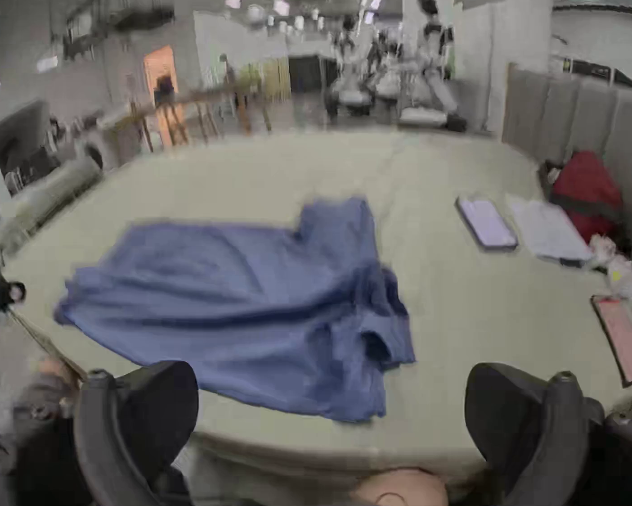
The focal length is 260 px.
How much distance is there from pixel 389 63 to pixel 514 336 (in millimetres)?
5022

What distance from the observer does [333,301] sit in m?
0.30

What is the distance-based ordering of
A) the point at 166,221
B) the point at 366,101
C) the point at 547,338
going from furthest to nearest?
the point at 366,101 > the point at 166,221 > the point at 547,338

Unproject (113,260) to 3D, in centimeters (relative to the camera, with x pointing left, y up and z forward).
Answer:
(42.0, -1.9, 42.3)

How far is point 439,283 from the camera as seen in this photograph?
32.9 centimetres

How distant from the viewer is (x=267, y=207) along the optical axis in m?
0.54

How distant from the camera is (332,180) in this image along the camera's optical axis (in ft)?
2.02

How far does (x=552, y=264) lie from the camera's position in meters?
0.31

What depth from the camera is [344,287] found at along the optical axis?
300mm

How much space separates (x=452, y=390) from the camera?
213 millimetres

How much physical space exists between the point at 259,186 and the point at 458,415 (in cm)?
62.3

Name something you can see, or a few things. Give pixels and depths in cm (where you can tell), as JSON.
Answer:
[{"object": "red bag", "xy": [586, 194]}, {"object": "shirt", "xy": [246, 308], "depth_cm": 30.9}]

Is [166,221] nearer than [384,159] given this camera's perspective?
Yes

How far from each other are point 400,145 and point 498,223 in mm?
547

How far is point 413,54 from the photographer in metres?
1.66

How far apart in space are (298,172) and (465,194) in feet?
1.44

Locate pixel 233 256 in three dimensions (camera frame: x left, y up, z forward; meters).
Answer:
(0.132, -0.006, 0.393)

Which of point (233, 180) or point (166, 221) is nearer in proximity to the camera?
point (166, 221)
